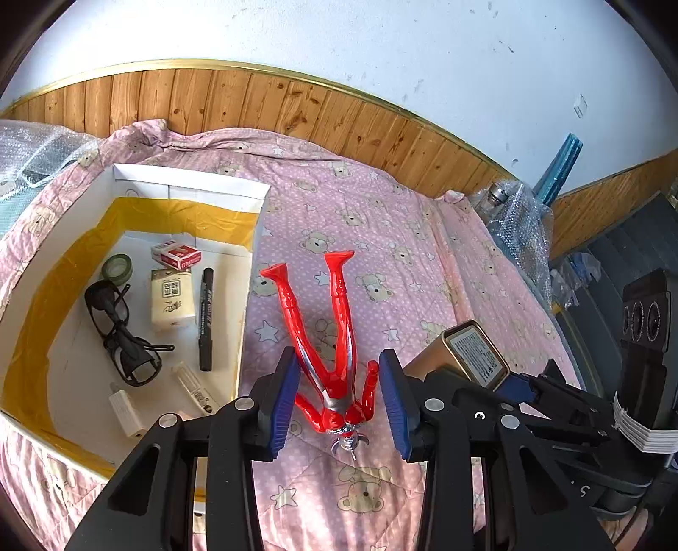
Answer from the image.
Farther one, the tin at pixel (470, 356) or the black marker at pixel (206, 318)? black marker
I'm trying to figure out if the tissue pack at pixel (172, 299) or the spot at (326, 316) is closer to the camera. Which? tissue pack at pixel (172, 299)
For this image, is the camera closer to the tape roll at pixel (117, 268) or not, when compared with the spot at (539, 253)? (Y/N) Y
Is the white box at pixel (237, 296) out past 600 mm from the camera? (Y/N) N
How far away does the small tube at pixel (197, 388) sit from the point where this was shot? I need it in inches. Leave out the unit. 8.6
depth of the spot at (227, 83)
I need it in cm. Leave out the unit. 41.0
